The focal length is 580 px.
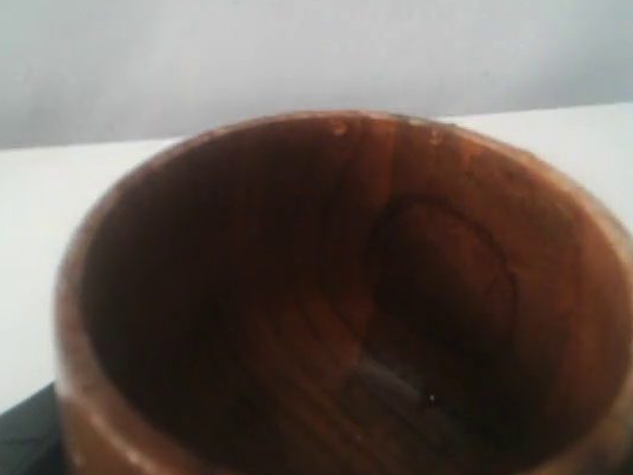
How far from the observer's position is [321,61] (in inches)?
14.63

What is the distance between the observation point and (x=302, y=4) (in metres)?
0.343

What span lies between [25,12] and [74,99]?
0.053 meters

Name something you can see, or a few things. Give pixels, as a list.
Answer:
- wooden cup (355,321)

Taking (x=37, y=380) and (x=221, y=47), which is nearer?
(x=37, y=380)

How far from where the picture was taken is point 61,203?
30.3 cm

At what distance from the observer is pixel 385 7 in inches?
14.26

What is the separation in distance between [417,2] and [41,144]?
0.248 metres

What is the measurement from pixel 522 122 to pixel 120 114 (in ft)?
0.940

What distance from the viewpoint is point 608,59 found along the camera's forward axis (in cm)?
45.7

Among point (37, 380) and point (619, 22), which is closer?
point (37, 380)

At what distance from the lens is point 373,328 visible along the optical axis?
0.127 m

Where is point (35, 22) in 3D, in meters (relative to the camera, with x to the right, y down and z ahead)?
(-0.147, -0.113, 0.303)

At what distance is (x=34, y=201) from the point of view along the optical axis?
0.995 feet

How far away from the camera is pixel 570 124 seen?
437 millimetres

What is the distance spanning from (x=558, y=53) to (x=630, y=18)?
64mm

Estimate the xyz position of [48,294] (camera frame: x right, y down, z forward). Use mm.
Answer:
(-113, 24, 253)

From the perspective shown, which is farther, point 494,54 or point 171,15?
point 494,54
